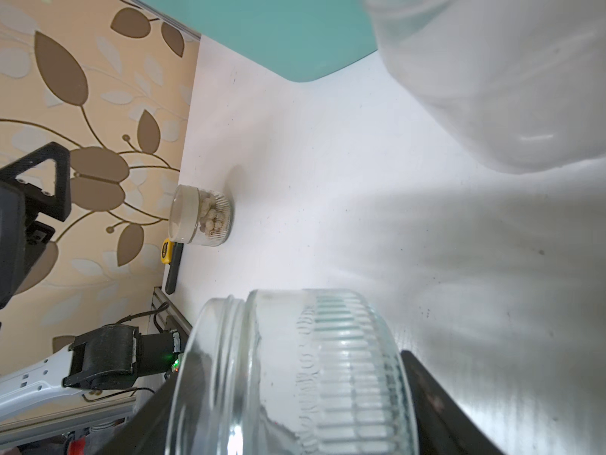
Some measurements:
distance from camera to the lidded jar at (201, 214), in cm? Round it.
About 36 centimetres
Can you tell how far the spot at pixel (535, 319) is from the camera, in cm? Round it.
About 12 centimetres
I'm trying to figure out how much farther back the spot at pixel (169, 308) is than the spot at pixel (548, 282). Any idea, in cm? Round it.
About 44 centimetres
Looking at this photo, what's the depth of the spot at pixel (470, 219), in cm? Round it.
About 15 centimetres
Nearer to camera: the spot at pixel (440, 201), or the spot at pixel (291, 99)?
The spot at pixel (440, 201)
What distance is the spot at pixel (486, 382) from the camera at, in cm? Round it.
About 13 centimetres
